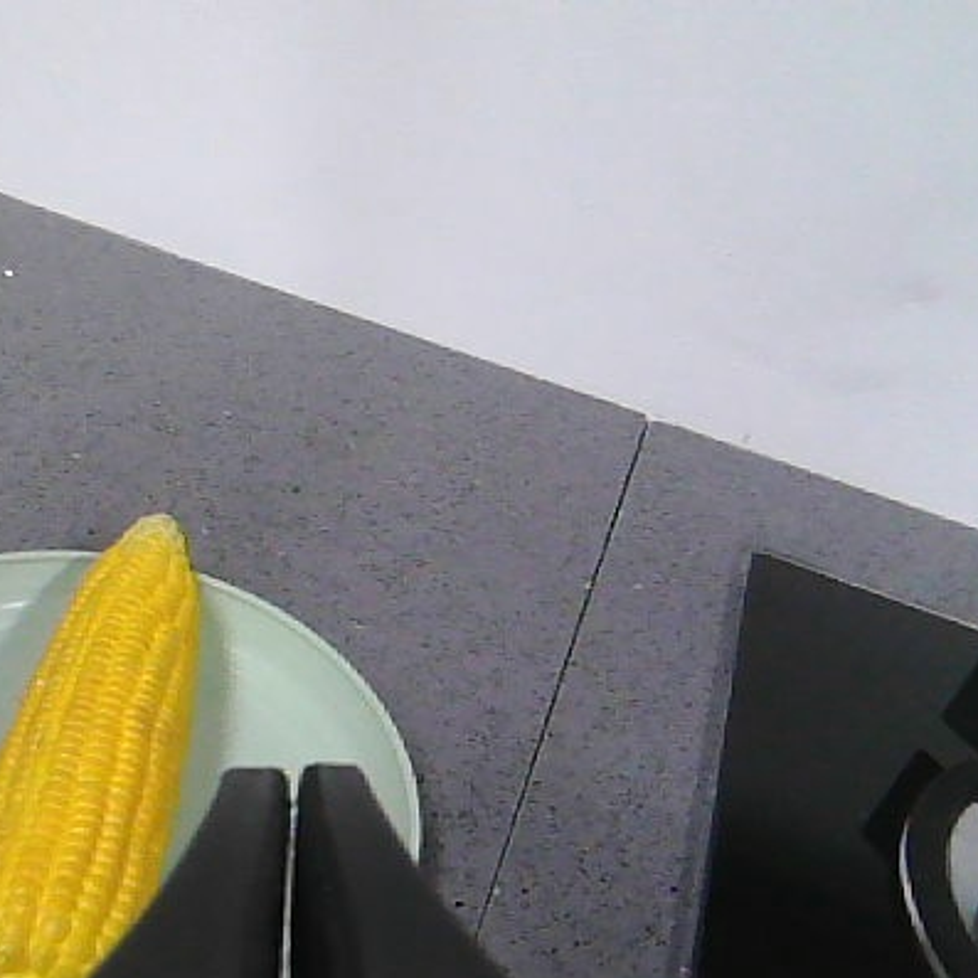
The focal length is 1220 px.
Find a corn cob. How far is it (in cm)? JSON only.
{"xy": [55, 875], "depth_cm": 28.6}
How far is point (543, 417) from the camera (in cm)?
61.1
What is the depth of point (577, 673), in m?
0.461
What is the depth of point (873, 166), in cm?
54.1
